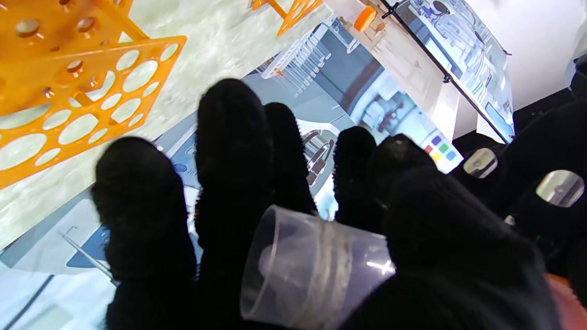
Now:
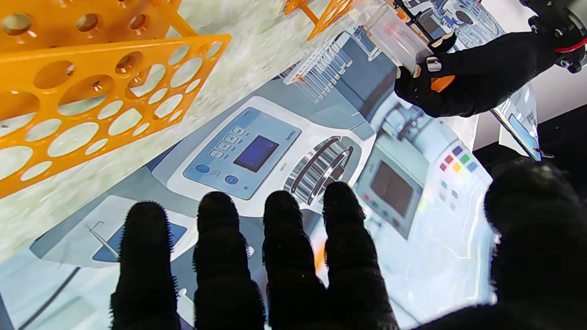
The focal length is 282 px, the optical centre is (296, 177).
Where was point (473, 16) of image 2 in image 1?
[450, 6]
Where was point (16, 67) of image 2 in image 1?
out of view
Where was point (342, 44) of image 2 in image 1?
[321, 36]
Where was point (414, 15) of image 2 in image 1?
[391, 6]
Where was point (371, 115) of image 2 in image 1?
[351, 107]
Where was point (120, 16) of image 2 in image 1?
[64, 20]
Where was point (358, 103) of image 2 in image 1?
[338, 96]
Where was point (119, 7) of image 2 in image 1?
[62, 11]
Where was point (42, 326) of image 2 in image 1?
out of view
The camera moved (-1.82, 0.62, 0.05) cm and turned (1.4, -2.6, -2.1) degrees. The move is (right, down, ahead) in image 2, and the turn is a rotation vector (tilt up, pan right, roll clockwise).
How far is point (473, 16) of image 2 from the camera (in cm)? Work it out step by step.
Same point in image 1: (450, 6)
Lens distortion: small
Without the rotation = (450, 6) rotated by (-1.4, 2.6, 2.1) degrees = (471, 17)
Disparity in x = 471 - 473 = -2 px, too small to triangulate
Estimated depth ~ 224.3 cm
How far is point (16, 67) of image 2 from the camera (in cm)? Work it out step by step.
Same point in image 1: out of view, so can't triangulate
Estimated depth ~ 9.9 cm
